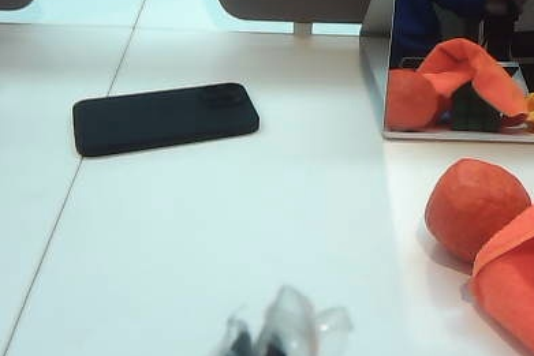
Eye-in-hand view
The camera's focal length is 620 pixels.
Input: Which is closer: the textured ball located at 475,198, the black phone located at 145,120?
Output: the textured ball
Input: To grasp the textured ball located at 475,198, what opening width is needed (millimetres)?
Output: about 67 millimetres
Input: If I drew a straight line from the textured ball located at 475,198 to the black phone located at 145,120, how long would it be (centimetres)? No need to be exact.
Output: about 31 centimetres
